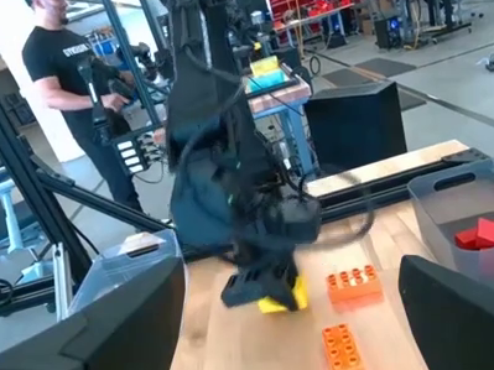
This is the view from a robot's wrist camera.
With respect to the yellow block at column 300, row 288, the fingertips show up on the left side of the frame.
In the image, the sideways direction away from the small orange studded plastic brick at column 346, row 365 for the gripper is left.
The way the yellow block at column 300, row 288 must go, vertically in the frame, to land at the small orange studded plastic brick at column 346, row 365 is down.
